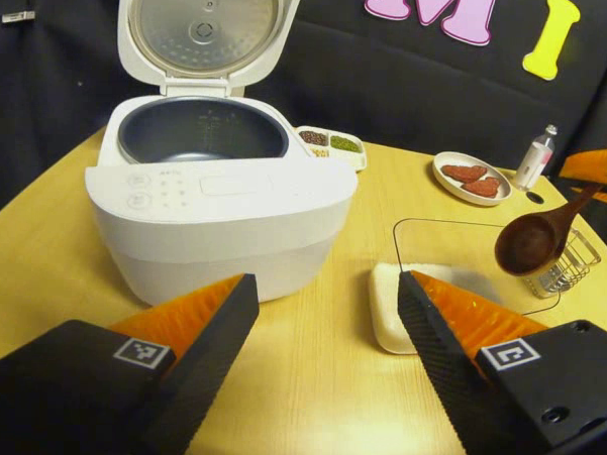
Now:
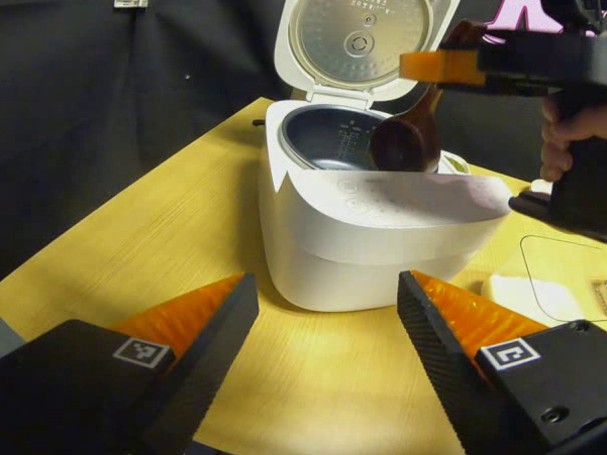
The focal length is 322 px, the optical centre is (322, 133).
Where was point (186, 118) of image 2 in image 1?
[84, 125]
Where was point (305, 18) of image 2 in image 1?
[144, 11]
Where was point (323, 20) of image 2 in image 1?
[162, 11]
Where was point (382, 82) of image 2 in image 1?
[238, 66]
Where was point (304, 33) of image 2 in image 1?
[145, 26]
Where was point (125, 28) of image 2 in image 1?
[15, 42]
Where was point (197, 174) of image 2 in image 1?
[72, 182]
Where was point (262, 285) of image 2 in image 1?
[127, 288]
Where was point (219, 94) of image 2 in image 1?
[109, 97]
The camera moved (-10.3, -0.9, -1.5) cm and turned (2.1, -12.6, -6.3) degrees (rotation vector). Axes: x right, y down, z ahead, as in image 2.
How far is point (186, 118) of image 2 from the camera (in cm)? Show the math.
In image 1: (84, 125)
Lens distortion: too large to triangulate
Depth ≈ 89.2 cm
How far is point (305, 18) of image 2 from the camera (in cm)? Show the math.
In image 1: (144, 11)
Lens distortion: too large to triangulate
Depth ≈ 39.6 cm
